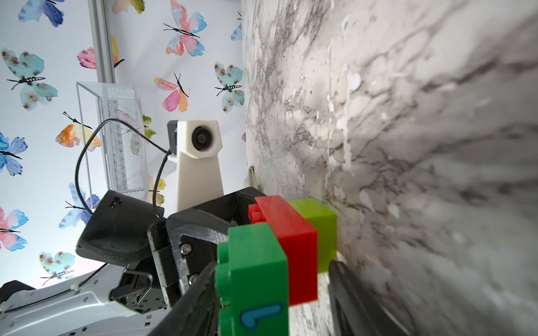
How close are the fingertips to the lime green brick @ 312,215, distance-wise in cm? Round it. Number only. 4
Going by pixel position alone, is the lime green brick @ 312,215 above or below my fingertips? above
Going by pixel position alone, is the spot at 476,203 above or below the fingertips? above
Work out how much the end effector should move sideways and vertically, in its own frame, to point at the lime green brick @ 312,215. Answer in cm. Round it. right by 2; up by 2
